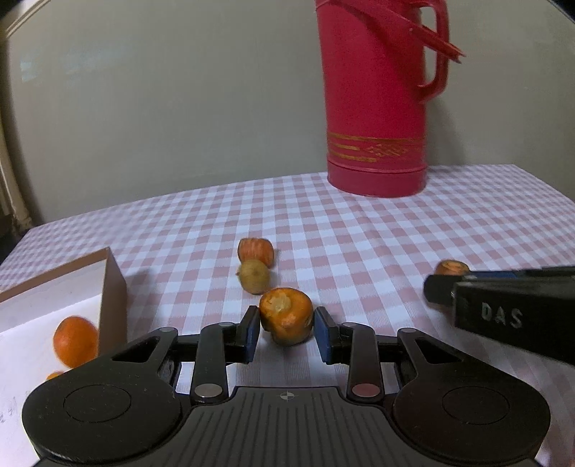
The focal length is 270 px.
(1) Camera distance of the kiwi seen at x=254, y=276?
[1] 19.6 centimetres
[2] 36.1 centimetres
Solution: 1
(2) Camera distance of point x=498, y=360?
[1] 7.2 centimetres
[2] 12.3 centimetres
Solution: 2
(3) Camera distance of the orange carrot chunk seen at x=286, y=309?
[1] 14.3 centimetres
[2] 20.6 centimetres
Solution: 1
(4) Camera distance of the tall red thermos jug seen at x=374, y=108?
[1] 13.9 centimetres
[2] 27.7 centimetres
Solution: 2
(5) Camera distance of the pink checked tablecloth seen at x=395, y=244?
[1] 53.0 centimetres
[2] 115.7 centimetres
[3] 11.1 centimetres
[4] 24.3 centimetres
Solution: 4
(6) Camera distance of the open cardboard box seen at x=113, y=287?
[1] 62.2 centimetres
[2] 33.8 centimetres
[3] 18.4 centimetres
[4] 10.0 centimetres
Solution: 3
